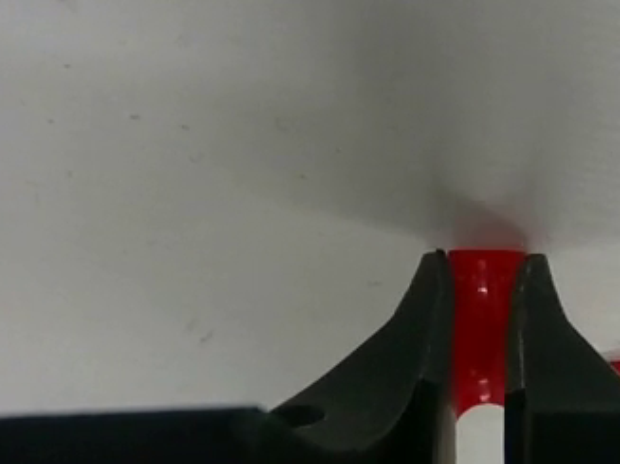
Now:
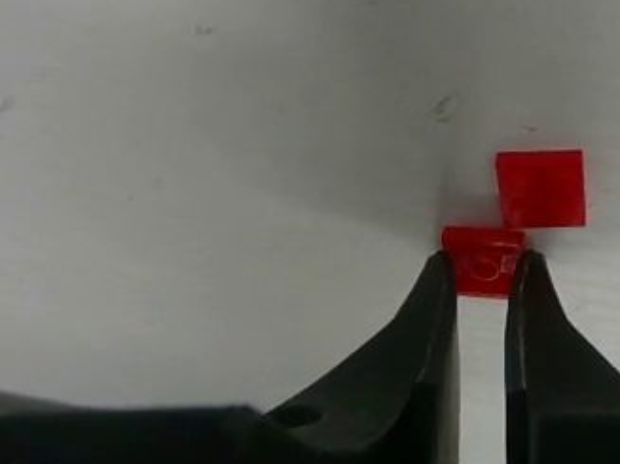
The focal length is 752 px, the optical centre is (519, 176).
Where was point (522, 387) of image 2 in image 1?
on the gripper
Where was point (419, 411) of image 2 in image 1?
on the gripper
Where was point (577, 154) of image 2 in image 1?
out of view
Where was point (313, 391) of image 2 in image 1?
on the gripper
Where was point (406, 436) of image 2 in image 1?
on the gripper
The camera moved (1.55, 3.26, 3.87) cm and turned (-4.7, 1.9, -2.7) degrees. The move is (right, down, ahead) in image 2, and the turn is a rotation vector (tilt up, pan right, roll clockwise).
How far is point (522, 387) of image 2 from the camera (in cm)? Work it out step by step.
Same point in image 1: it moves with the camera, so can't triangulate
Depth by eye ≈ 8.2 cm
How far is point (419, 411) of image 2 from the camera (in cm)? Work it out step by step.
Same point in image 1: it moves with the camera, so can't triangulate
Depth by eye ≈ 7.6 cm
